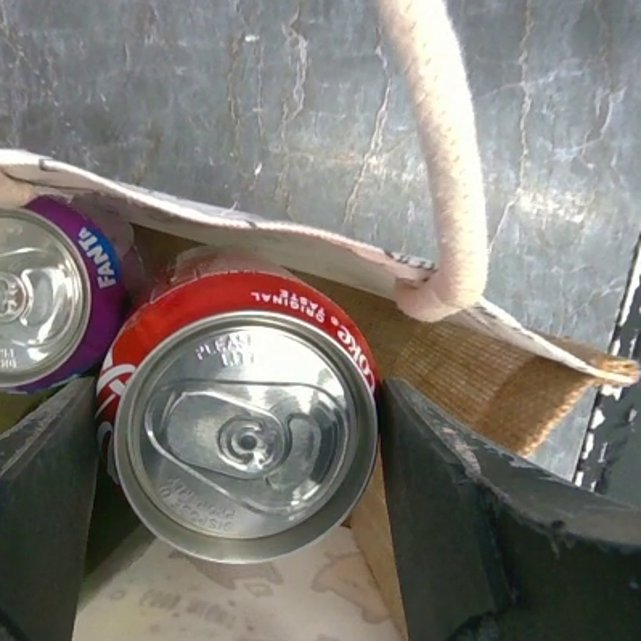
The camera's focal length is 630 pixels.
Q1. Check whether the red can at (x=238, y=378) measures more than 10 cm from side to side. Write 1 for yes and 0 for no.
A1. 0

Q2. What's the camera depth reading for the purple can at (x=18, y=293), in cm? Tell me briefly.
A2. Looks like 18.0 cm.

Q3. The purple can at (x=18, y=293) and the red can at (x=238, y=378): distance, in cm? Tell me briefly.
A3. They're about 8.7 cm apart.

